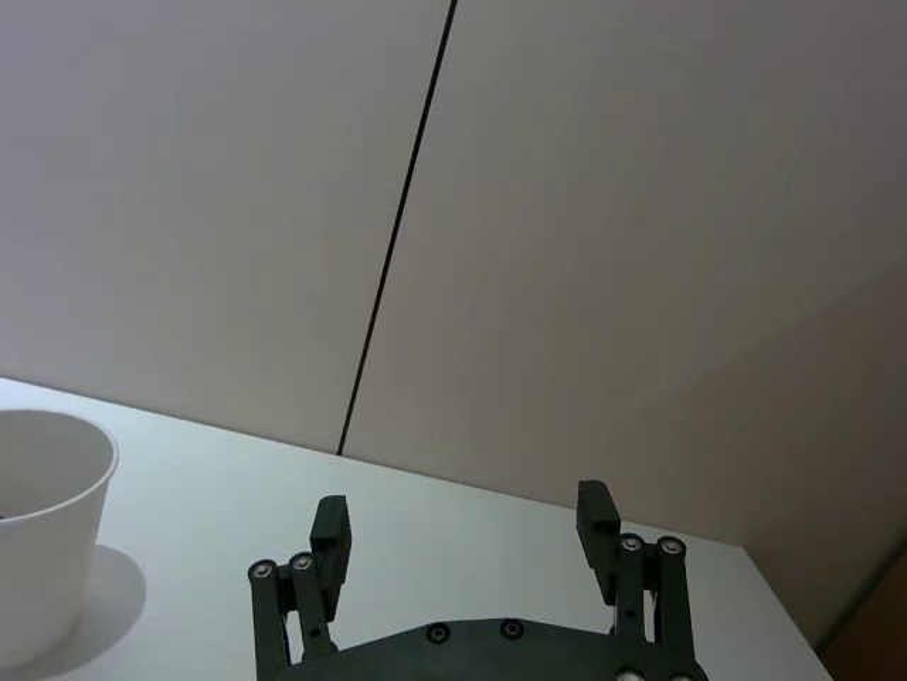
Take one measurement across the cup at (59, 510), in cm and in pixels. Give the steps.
Real size ≈ 11.9 cm
Opposite edges: (59, 413), (59, 640)
Size in pixels = 640 − 413 = 227 px
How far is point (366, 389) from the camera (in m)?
0.478
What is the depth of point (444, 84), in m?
0.382
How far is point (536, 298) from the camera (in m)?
0.442
